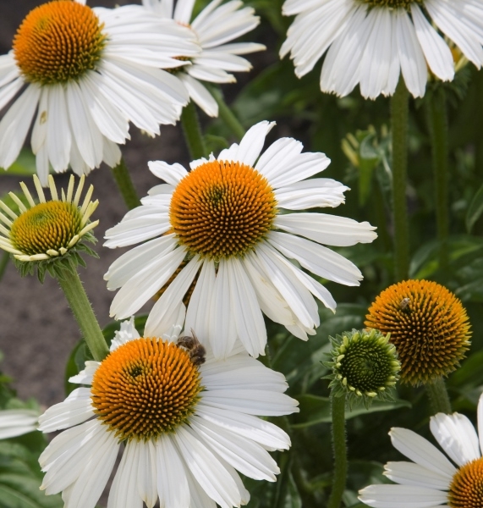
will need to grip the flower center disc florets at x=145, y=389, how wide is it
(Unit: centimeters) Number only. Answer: 3.8
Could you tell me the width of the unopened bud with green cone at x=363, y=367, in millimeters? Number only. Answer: 25
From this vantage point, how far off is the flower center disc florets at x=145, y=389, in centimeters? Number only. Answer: 40.0
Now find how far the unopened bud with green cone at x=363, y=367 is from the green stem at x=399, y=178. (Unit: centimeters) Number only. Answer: 13.5
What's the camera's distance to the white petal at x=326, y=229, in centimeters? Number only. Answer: 41.3
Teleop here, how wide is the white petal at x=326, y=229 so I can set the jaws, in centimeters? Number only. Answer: 1.0
